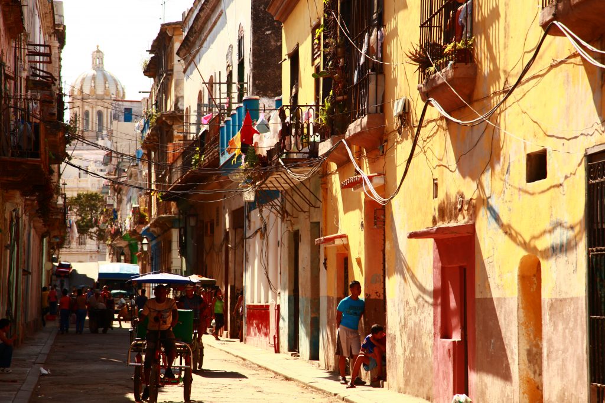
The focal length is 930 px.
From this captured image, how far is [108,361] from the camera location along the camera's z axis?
2005 centimetres

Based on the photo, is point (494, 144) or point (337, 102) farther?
point (337, 102)

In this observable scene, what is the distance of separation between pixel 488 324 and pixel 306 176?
8.13 m

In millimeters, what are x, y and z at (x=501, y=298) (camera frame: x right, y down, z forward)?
(2237, 1087, 10469)

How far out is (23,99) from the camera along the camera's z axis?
17.9m

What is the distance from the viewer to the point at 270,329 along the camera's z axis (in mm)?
23859

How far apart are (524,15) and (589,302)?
3349 mm

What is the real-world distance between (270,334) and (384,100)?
10.3m

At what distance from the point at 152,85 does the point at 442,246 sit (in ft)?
140

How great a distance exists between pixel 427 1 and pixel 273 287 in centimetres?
1232

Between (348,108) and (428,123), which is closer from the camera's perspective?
(428,123)

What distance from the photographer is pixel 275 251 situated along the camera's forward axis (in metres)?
23.7

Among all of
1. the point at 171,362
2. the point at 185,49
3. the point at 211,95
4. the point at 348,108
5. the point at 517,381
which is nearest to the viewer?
the point at 517,381

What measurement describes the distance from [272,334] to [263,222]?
315 centimetres

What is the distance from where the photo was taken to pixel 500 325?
1048 cm

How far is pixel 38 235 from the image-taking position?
37812 millimetres

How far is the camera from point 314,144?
18922 mm

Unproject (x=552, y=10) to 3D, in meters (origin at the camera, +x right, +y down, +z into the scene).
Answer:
(2.26, -1.72, 8.43)

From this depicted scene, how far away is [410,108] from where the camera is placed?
13766 millimetres

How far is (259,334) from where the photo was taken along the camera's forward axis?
25078 millimetres

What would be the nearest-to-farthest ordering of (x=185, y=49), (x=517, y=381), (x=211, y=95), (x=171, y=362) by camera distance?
(x=517, y=381) < (x=171, y=362) < (x=211, y=95) < (x=185, y=49)

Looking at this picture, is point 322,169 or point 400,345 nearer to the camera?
point 400,345

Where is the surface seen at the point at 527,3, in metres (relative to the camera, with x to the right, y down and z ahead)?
(2.39, -2.10, 9.88)
